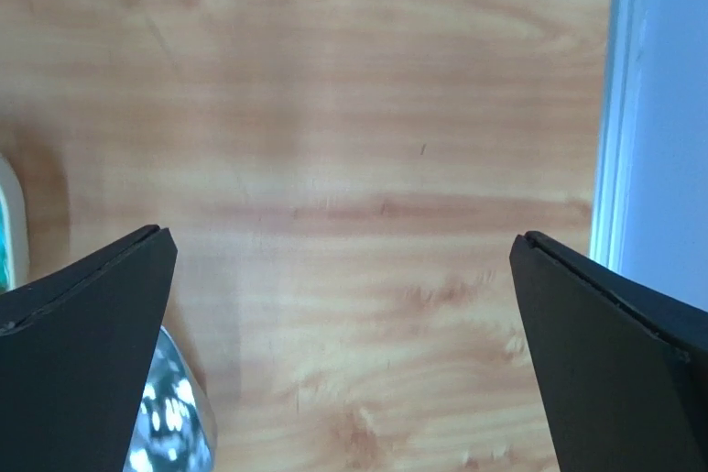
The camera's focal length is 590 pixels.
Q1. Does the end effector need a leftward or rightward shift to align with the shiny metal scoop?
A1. left

